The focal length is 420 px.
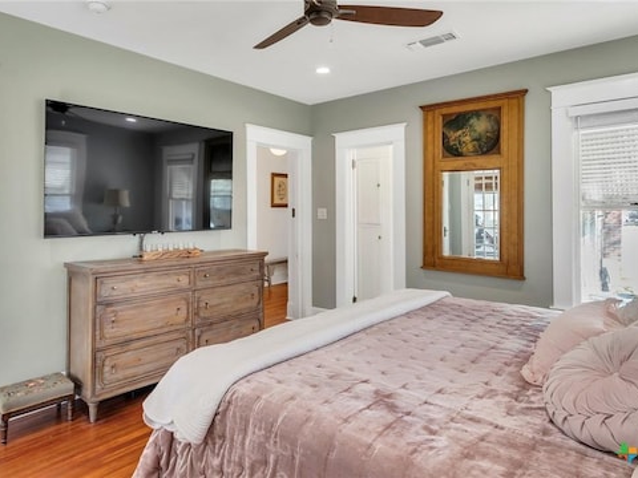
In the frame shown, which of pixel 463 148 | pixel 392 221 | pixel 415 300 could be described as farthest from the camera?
pixel 392 221

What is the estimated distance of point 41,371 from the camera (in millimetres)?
2805

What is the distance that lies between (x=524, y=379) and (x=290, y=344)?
0.85 m

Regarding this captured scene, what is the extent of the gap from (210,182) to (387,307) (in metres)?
2.19

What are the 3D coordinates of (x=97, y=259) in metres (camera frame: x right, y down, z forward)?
(-1.66, 0.15, 3.09)

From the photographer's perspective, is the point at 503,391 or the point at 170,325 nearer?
the point at 503,391

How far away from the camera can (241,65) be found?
3.70 m

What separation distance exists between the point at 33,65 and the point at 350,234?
3410 millimetres

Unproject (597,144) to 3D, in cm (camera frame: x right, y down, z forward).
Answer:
(219, -75, 347)

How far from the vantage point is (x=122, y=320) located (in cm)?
273

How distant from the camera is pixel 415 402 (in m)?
1.29

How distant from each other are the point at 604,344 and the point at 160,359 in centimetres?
263

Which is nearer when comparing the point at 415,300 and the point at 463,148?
the point at 415,300

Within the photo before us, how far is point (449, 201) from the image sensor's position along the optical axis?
4193 millimetres

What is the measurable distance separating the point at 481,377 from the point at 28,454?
2.36m

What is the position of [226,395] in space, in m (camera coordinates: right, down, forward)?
(-0.32, 0.53, 1.42)

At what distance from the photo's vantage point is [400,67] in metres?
3.84

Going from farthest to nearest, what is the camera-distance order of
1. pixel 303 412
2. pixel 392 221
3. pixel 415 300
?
pixel 392 221 → pixel 415 300 → pixel 303 412

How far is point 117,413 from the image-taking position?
9.02ft

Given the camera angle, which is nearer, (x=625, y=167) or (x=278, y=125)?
(x=625, y=167)

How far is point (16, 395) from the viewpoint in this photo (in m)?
2.39

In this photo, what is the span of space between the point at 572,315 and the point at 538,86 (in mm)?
2648

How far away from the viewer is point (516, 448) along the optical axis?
1.06 metres
